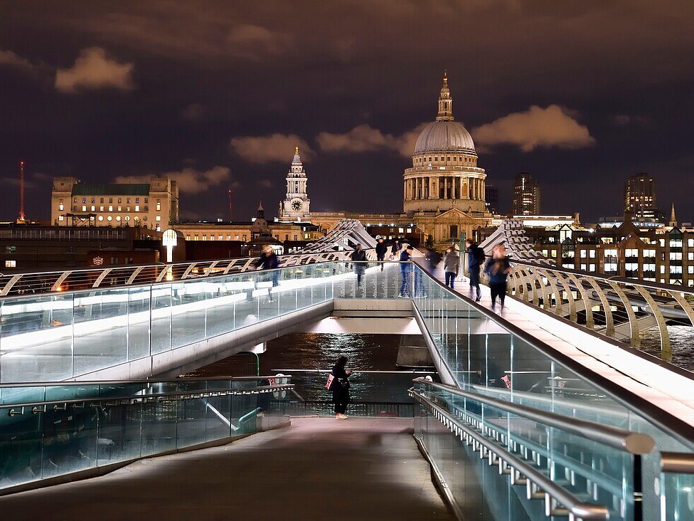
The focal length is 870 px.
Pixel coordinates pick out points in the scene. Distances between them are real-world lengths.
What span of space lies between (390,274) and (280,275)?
792 cm

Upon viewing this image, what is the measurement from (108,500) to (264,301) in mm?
12048

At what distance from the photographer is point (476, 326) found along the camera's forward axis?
8.16 metres

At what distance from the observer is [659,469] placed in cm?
239

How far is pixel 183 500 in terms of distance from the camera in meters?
7.16

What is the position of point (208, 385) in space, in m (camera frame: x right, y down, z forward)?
(-1.98, 1.79, 12.50)

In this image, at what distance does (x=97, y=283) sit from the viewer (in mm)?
16496

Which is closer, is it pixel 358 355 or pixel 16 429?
pixel 16 429

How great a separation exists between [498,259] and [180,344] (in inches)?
217

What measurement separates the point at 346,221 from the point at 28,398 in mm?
70098

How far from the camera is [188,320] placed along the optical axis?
14.6m

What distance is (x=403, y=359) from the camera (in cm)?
4647

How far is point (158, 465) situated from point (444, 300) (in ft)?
16.2

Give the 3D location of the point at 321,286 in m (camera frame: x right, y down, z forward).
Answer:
(-0.73, 0.73, 24.57)

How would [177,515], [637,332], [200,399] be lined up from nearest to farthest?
[177,515], [637,332], [200,399]

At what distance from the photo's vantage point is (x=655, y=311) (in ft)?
28.1

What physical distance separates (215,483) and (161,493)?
0.78 meters

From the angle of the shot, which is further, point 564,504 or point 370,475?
point 370,475

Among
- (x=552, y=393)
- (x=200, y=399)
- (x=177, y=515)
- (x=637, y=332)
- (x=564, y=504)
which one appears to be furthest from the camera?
(x=200, y=399)

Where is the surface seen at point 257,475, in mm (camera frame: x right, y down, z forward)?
(-908, 2172, 8790)

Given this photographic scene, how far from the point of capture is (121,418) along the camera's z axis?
9891mm

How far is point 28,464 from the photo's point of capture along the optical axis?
8.21m

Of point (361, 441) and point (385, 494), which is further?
point (361, 441)
